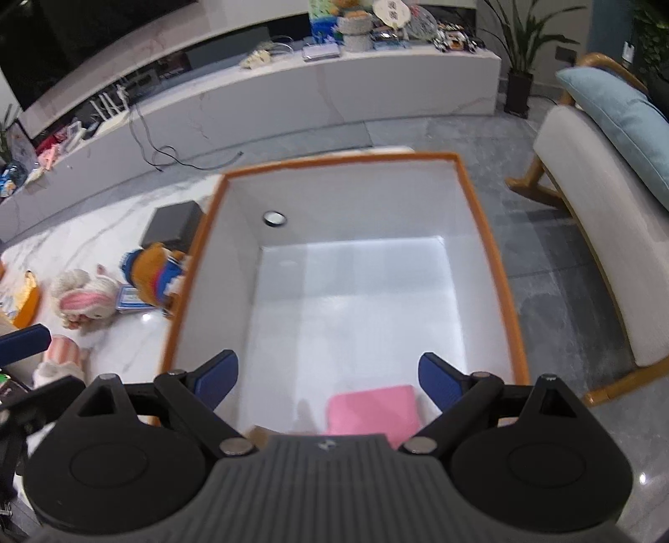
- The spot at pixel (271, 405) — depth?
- 10.2 inches.
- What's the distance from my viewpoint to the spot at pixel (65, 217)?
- 52.4 inches.
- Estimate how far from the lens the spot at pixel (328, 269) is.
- 13.0 inches.
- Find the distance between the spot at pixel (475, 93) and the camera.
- 42.1 inches.
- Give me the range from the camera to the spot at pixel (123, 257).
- 16.2 inches.
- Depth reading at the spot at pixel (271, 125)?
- 47.3 inches.
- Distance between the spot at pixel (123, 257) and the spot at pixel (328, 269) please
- 13.0 inches.
